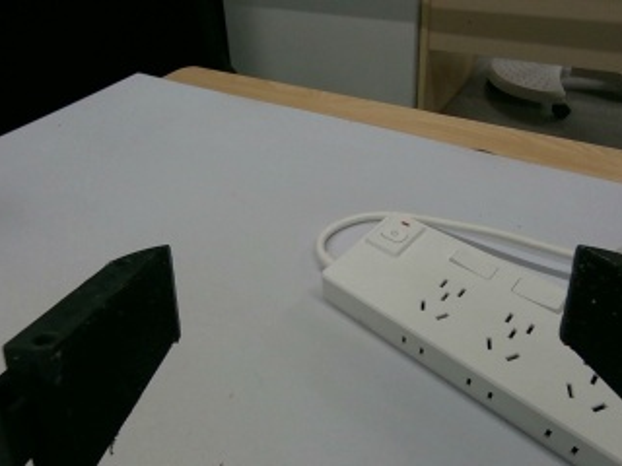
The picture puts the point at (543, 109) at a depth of 173.9 cm.
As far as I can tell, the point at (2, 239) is 40.1 cm from the camera.
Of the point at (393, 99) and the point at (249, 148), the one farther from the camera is the point at (393, 99).
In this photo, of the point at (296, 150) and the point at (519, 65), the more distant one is the point at (519, 65).
